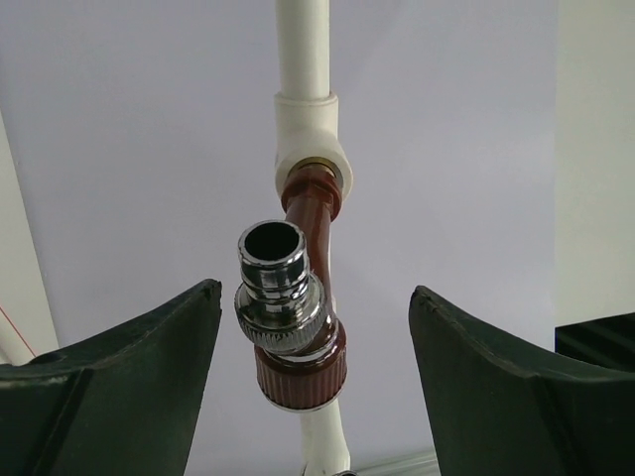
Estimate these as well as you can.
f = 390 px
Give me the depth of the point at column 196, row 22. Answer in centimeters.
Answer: around 57.5 centimeters
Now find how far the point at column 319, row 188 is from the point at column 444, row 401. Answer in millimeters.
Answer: around 102 millimeters
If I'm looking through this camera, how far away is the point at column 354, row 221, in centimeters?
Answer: around 66.9 centimeters
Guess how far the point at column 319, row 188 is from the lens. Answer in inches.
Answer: around 6.8 inches
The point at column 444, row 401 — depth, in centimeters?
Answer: around 9.9 centimeters
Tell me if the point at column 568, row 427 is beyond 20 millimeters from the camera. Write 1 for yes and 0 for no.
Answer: 1
